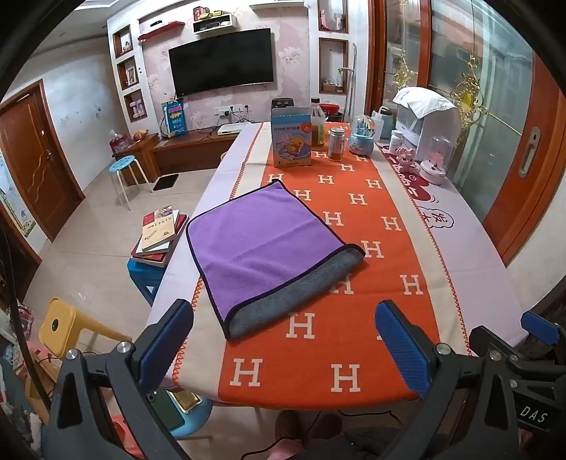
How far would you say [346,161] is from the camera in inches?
27.86

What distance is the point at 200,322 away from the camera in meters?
0.34

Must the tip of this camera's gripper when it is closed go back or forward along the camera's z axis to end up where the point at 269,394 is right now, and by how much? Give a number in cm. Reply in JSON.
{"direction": "forward", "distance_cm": 12.9}

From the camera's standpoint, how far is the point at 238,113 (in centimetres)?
209.2

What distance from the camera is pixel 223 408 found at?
0.78m

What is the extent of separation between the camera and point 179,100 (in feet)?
6.30

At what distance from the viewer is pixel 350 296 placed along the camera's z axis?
36.8 centimetres

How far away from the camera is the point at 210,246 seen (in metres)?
0.46

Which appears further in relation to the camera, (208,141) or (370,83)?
(208,141)

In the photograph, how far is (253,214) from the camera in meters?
0.52

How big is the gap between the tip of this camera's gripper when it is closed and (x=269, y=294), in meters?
0.24

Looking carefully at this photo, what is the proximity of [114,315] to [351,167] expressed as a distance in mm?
1645

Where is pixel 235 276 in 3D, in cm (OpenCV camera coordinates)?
(-8.5, 6.9, 39.5)

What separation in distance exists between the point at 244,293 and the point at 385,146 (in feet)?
2.78

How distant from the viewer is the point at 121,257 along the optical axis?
145.3 centimetres

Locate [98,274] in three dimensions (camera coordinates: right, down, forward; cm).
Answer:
(-153.5, 29.5, 133.4)

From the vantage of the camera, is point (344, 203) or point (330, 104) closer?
point (344, 203)

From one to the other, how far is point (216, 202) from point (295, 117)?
13.08 inches

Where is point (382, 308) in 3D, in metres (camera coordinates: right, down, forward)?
(0.053, 0.036, 0.103)

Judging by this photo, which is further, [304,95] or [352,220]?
[304,95]

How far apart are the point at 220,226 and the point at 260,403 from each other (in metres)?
0.38

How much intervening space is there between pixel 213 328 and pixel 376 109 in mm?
1875

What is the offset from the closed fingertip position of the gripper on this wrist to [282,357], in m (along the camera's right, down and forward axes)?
(0.002, 0.146, 0.170)

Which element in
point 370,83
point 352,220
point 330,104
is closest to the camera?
point 352,220

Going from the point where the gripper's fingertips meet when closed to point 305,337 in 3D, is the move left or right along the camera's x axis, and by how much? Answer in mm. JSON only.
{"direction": "right", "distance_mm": 38}

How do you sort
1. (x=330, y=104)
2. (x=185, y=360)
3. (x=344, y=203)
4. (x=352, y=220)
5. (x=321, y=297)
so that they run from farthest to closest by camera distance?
(x=330, y=104) > (x=344, y=203) > (x=352, y=220) > (x=321, y=297) > (x=185, y=360)

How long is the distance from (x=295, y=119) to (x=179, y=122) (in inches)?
86.74
